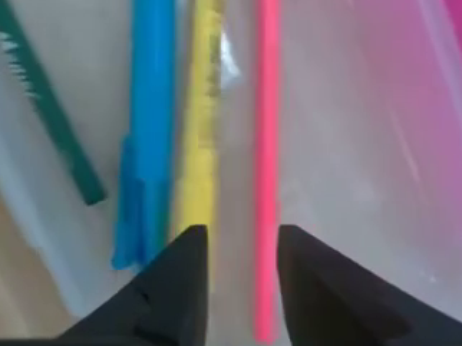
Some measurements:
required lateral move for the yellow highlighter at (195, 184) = left
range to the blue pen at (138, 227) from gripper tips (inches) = 2
